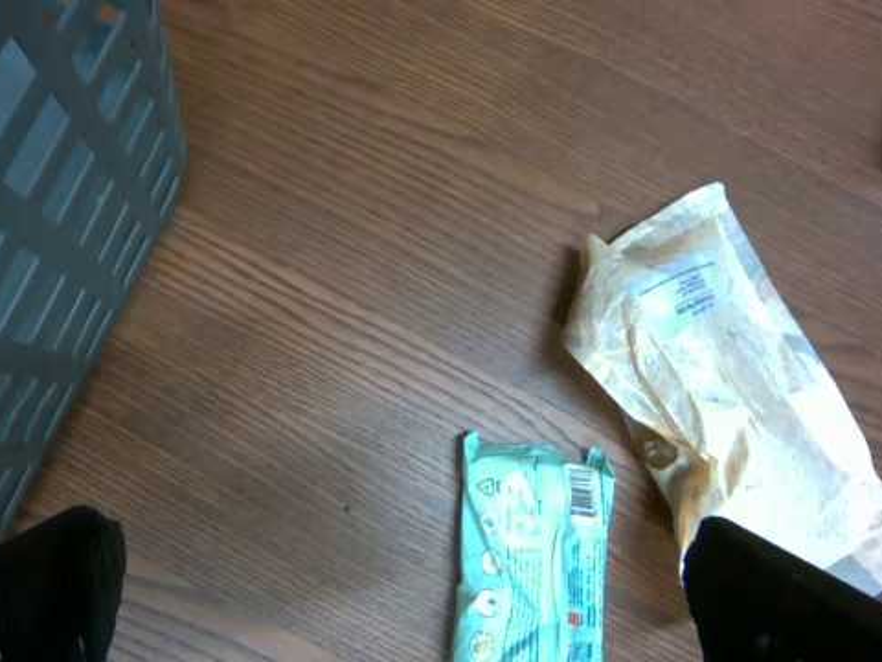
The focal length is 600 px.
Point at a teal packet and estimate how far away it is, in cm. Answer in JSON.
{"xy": [535, 508], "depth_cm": 29.5}
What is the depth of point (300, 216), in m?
0.33
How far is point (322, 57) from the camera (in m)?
0.35
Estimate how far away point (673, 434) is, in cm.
28.7
